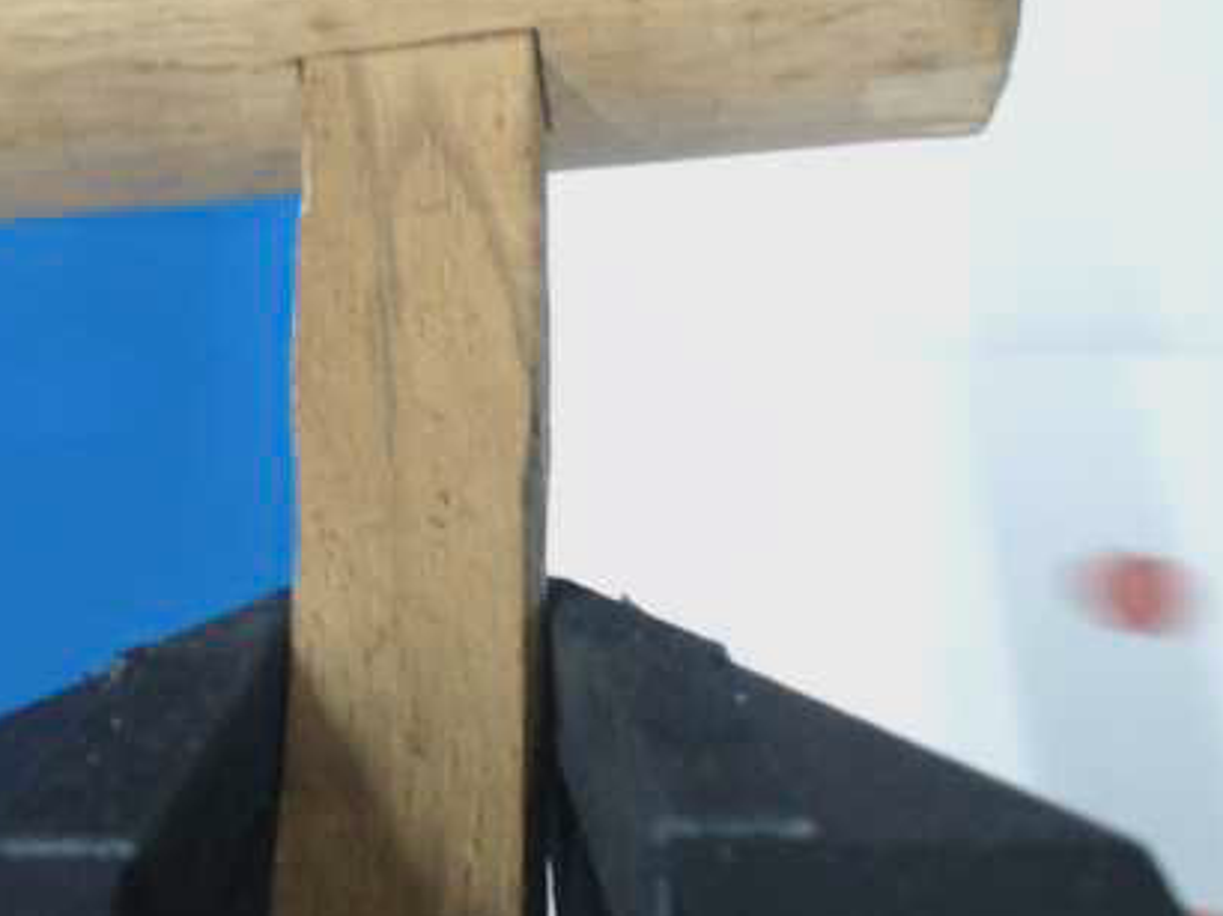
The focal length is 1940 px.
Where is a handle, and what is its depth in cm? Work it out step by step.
Pixel: (419, 538)
Endpoints: (293, 600), (534, 601)
Apparent span = sqrt((534 - 293)**2 + (601 - 600)**2) = 241 px
Actual span ~ 1.7 cm
Depth = focal length * actual span / apparent span = 1940 * 1.7 / 241 = 13.7 cm
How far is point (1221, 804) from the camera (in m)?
0.287
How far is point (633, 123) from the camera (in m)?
0.154
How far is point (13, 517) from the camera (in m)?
0.347
